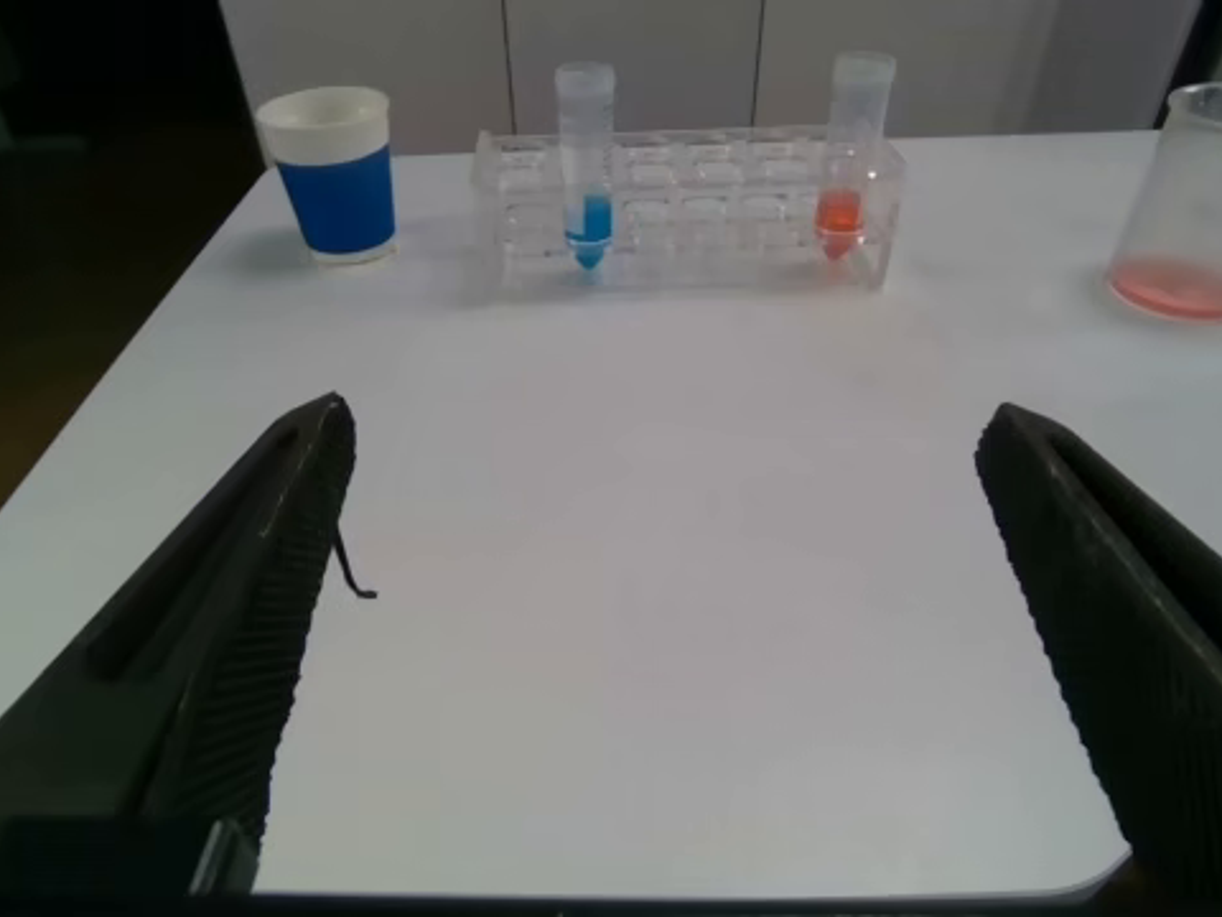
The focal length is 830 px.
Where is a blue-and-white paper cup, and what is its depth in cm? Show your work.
Location: (324, 161)
Edges: (320, 87), (329, 260)
Size in the image = √((329 - 320)² + (260 - 87)²) = 173 px
Actual size ≈ 10.7 cm
Distance = focal length × actual size / size in the image = 830 × 10.7 / 173 = 51.3 cm
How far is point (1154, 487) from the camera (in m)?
0.351
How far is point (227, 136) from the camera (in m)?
2.848
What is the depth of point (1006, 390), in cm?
40.3
